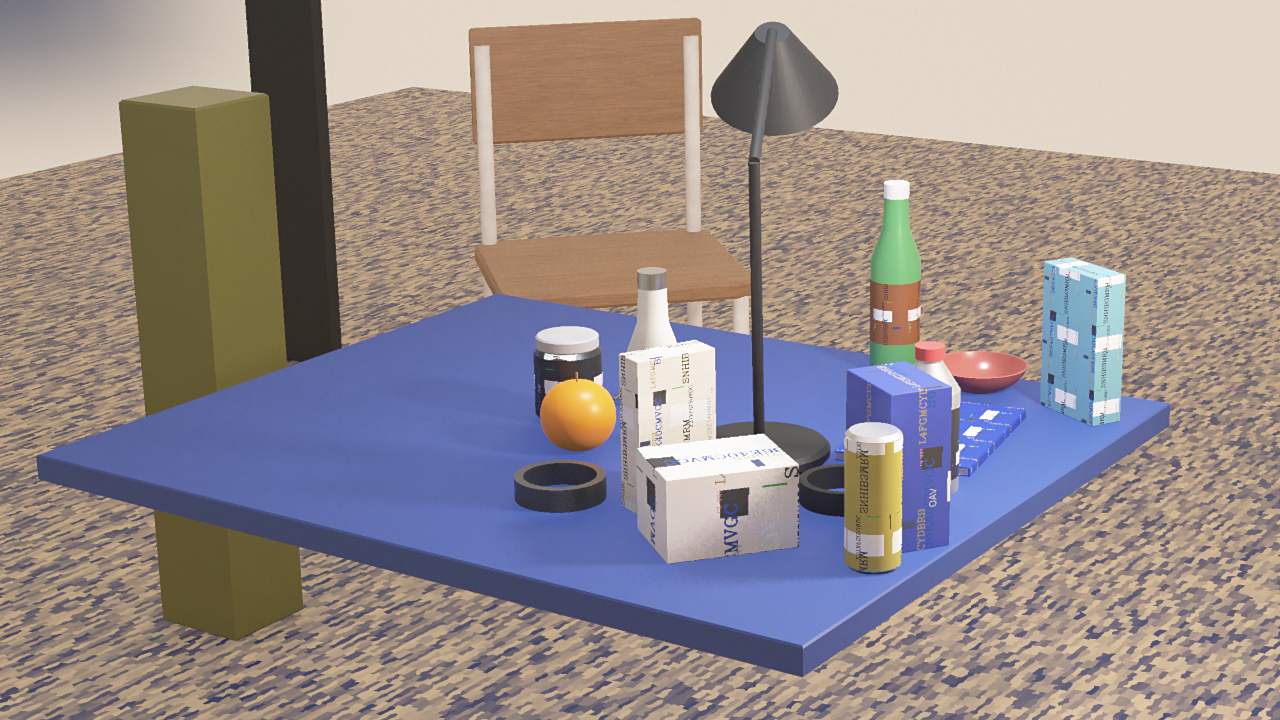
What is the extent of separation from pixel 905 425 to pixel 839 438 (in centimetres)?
37.3

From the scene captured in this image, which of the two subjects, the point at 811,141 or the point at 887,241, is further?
the point at 811,141

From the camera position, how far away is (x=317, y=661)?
344.0 centimetres

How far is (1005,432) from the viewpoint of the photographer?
245.1cm

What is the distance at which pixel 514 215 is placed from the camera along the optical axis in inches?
252.65

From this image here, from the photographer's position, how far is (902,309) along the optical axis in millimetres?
2661

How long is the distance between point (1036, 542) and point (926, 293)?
169.3 cm

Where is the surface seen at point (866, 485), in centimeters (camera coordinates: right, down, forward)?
(20.7, 11.5, 205.6)

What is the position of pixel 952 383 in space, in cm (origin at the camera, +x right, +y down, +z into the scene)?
(31.5, 2.4, 226.6)

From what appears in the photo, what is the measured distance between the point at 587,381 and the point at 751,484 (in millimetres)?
367

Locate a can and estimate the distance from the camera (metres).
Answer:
(873, 498), 2.058 metres

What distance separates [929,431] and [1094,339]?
1.410ft

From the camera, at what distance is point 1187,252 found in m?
5.831

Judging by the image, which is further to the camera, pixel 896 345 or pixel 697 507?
pixel 896 345

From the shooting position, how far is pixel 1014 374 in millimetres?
2591

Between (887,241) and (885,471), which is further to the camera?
(887,241)

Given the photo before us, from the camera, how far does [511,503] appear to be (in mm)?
2290

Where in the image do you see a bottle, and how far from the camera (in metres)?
[895, 283], 2.652 metres

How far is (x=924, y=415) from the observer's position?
2103 mm
